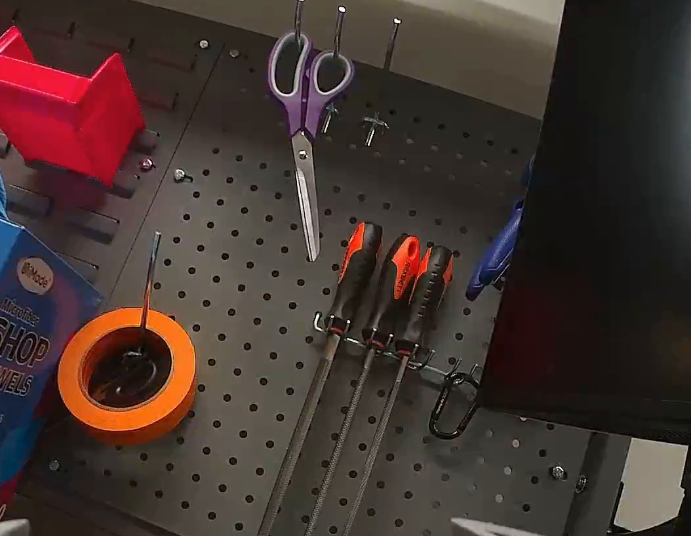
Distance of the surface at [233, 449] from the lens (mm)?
Roughly 541 millimetres from the viewpoint.
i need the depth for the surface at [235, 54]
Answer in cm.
Estimated at 67.9 centimetres.
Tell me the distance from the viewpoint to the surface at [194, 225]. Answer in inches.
The camera is 24.0 inches from the surface at [194, 225].
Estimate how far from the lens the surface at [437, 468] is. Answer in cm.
About 55.3 centimetres from the camera.
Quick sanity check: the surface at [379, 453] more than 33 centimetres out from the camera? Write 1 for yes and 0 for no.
1
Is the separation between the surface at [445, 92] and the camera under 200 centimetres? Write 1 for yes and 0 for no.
1
